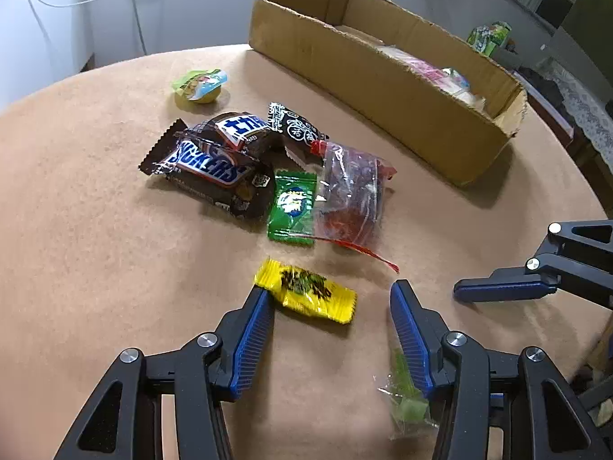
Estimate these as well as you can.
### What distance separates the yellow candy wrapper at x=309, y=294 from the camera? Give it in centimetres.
About 12.1 cm

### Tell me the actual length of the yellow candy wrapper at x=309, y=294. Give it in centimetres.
About 4.8 cm

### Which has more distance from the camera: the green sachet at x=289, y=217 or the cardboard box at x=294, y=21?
The cardboard box

